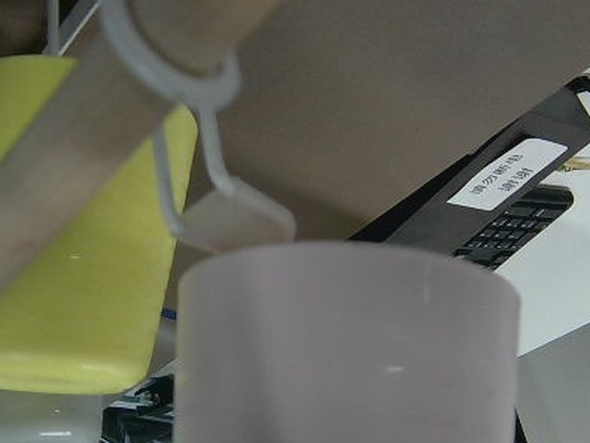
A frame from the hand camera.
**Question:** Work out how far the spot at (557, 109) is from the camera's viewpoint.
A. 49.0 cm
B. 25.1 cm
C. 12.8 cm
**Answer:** A

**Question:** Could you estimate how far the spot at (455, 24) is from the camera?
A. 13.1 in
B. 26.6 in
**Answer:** A

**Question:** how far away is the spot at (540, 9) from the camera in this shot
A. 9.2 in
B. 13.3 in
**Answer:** B

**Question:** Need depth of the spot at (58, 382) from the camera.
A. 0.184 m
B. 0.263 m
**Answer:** A

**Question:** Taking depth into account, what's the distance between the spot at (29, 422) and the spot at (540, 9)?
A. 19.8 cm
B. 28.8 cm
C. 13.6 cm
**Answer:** B

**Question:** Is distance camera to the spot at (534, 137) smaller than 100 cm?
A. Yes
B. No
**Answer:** A

